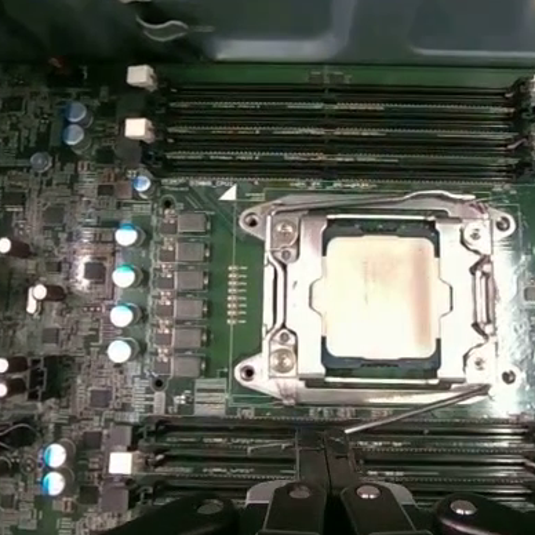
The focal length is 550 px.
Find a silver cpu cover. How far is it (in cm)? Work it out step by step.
Pixel: (378, 279)
Opposite edges: (264, 294), (494, 300)
Size in pixels = √((494 - 264)² + (300 - 294)²) = 230 px
Real size ≈ 8.3 cm
Depth = focal length × real size / size in pixels = 550 × 8.3 / 230 = 19.8 cm
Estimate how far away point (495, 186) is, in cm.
20.7
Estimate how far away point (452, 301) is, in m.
0.193
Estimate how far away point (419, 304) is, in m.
0.192
